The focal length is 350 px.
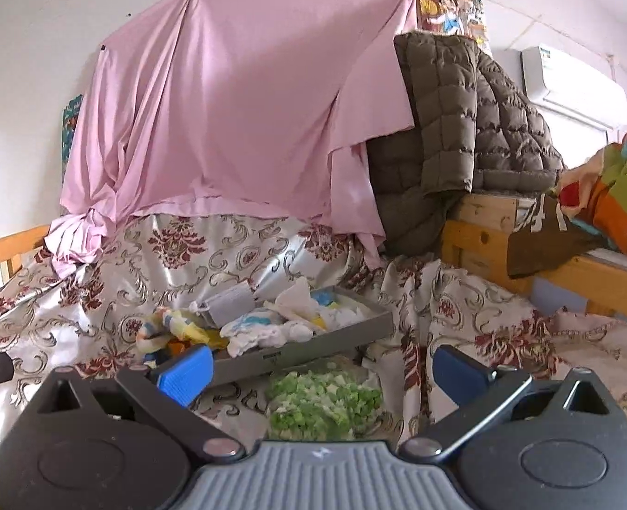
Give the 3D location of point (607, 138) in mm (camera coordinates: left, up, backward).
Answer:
(-1771, 723, -1422)

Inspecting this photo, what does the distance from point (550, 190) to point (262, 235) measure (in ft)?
2.126

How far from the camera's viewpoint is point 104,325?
585 millimetres

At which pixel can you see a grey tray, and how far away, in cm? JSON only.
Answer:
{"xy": [319, 346], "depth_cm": 45.3}

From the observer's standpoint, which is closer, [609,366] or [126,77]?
[609,366]

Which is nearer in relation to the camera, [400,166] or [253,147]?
[400,166]

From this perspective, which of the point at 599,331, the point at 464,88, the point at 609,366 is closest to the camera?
the point at 609,366

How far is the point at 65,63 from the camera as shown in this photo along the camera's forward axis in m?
1.016

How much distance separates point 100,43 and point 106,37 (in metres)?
0.034

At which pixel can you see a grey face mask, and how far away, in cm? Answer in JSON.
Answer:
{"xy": [231, 306], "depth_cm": 50.6}

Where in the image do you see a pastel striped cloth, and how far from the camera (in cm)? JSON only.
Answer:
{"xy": [170, 325], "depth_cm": 44.3}

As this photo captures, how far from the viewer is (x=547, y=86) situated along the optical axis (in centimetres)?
116.6

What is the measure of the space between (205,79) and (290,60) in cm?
32.0

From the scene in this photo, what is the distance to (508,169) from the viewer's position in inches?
30.77

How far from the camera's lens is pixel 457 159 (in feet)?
2.274

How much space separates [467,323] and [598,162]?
343 millimetres

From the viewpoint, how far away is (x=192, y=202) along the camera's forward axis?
0.917 metres

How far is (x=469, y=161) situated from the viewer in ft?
2.268

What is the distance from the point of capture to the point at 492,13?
122.2cm

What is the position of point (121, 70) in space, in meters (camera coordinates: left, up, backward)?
(0.754, 0.721, -1.053)
